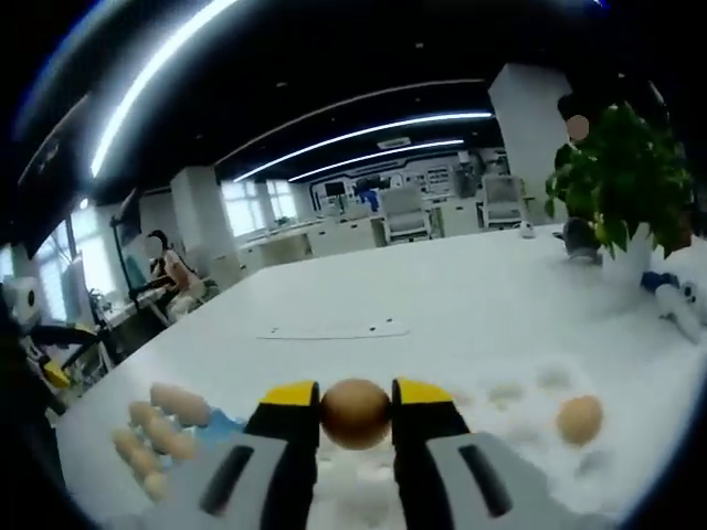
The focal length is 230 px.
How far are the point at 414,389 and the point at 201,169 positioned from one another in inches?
193.93

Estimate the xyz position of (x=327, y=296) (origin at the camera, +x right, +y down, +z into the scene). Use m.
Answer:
(-0.068, 0.055, 0.550)

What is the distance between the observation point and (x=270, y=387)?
272mm

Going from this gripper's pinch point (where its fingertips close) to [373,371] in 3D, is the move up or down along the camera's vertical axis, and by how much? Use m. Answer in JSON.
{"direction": "down", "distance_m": 0.066}

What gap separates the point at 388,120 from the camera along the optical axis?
3971 mm

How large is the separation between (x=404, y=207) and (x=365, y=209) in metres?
0.52

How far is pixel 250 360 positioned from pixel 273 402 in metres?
0.32

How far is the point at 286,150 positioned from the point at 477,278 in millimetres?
5214

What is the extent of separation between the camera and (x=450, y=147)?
187.37 inches

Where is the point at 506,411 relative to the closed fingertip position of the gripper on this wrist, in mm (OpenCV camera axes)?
(129, 73, 26)

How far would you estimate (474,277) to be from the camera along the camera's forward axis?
0.45 metres

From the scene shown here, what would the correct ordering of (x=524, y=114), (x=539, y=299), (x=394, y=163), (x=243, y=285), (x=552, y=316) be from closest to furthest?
(x=552, y=316), (x=539, y=299), (x=243, y=285), (x=524, y=114), (x=394, y=163)

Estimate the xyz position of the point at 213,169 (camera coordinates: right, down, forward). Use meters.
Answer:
(-2.879, -2.111, 3.724)

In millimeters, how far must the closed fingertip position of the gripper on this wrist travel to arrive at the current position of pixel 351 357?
190

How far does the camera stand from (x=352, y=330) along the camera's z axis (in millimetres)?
374

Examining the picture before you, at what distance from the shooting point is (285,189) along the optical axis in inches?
213.27

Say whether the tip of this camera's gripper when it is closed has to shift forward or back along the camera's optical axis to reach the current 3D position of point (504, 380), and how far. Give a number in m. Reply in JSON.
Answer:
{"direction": "forward", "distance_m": 0.063}

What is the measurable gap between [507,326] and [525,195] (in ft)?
8.29

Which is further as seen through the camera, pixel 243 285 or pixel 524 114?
pixel 524 114

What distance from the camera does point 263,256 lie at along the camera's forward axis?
9.939 feet

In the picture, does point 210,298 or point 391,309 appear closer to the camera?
point 391,309

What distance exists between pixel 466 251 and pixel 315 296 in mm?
450

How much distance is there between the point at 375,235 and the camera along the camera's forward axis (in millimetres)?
2523

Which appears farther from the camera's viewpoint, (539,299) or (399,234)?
(399,234)

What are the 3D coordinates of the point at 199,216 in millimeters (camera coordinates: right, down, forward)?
(-2818, -1020, 3412)

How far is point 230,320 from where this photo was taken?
1.741 feet

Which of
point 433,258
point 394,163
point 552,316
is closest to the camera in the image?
point 552,316
